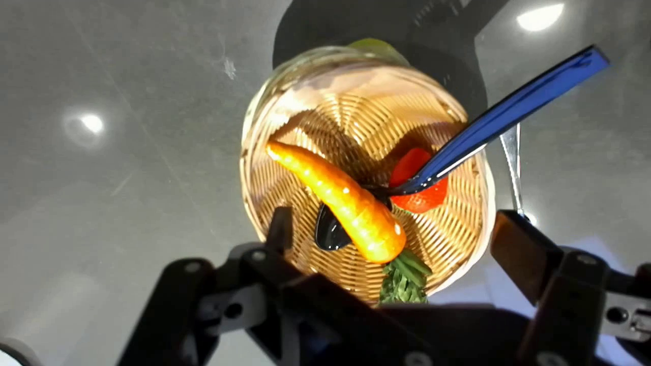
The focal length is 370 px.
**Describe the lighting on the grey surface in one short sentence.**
Bright lights reflect off the grey surface as white glare spots.

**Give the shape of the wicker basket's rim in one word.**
Round

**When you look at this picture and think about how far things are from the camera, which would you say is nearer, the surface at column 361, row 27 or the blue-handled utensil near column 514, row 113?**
The blue-handled utensil near column 514, row 113.

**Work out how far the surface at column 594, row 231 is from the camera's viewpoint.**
Roughly 410 mm.

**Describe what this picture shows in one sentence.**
A wicker basket on a shiny grey surface holds an orange carrot with a green top, a red item and a blue-handled utensil, with black gripper parts in the foreground.

